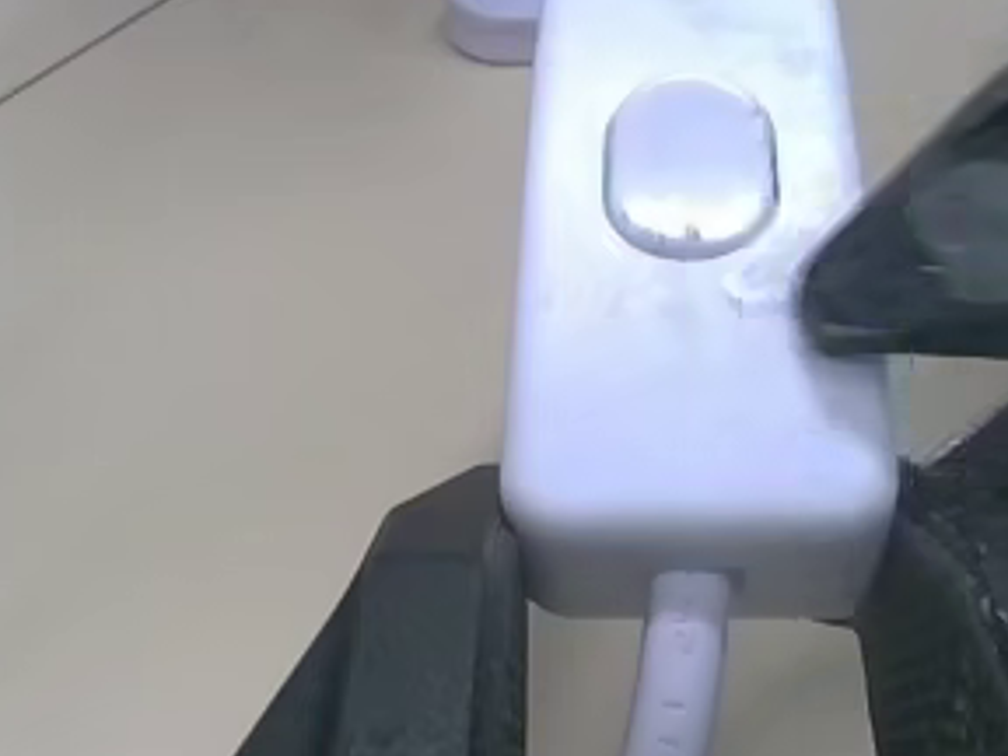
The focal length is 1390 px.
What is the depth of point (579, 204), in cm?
10.0
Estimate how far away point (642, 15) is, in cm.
11.2
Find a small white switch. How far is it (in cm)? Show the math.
Position in the image: (687, 145)
Opposite edges: (607, 169), (775, 169)
Apparent size = 775 - 607 = 168 px
Real size ≈ 1.2 cm
Distance from the camera = focal length · real size / apparent size = 1390 · 1.2 / 168 = 9.9 cm
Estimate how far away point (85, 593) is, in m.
0.184
